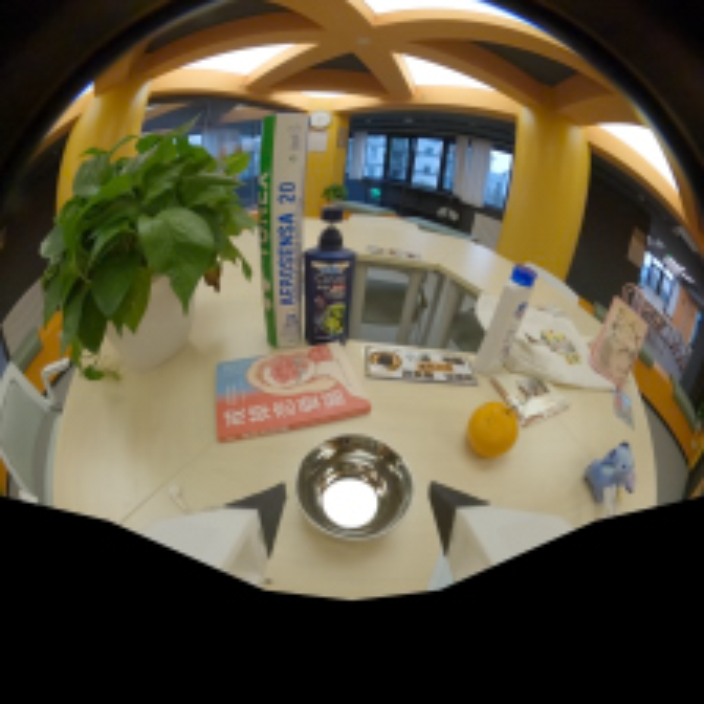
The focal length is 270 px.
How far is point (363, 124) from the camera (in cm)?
379.5
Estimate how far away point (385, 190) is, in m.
4.802
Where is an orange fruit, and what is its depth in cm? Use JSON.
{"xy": [491, 429], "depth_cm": 30.2}
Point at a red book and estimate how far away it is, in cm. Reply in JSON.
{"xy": [281, 391], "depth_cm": 38.0}
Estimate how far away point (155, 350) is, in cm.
37.0
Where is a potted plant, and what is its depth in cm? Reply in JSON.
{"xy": [165, 218], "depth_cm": 18.7}
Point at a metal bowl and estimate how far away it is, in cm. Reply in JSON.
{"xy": [366, 466], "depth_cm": 28.2}
